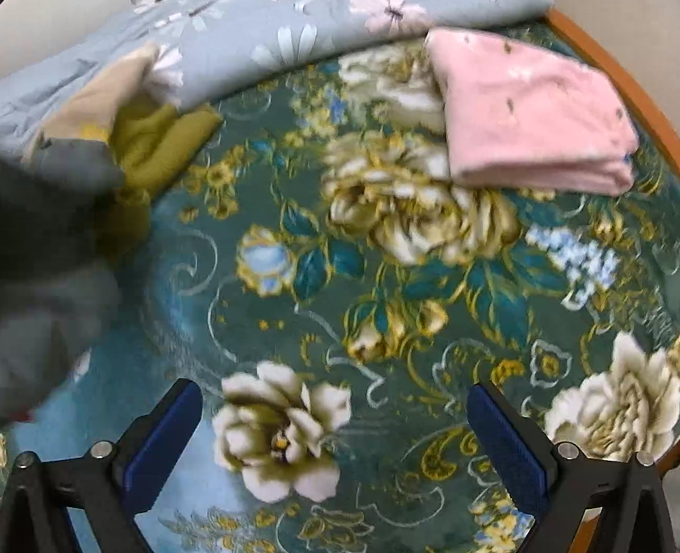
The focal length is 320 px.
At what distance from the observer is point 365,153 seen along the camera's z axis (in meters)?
0.374

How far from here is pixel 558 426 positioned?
0.256 m

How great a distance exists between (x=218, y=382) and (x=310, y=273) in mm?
160

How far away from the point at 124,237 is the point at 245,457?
30.7cm

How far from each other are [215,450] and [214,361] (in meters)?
0.105

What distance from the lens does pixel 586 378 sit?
26.3cm

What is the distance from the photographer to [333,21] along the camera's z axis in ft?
1.276

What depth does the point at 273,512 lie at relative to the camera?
278 mm

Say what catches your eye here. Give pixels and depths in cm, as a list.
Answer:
- bed [430,296]: 31.6 cm
- olive green garment [158,144]: 38.8 cm
- pink folded cloth [528,113]: 28.4 cm

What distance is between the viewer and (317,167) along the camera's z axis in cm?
38.0

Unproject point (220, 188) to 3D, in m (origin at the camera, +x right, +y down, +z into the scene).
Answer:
(-0.159, -0.118, 0.395)

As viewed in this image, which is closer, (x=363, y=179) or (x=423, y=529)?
(x=423, y=529)

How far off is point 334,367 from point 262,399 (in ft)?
0.278

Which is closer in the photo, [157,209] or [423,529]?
[423,529]

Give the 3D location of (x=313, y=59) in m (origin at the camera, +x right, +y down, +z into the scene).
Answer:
(-0.040, -0.352, 0.432)

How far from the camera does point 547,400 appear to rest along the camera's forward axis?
10.48 inches

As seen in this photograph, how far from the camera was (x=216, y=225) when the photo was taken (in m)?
0.382
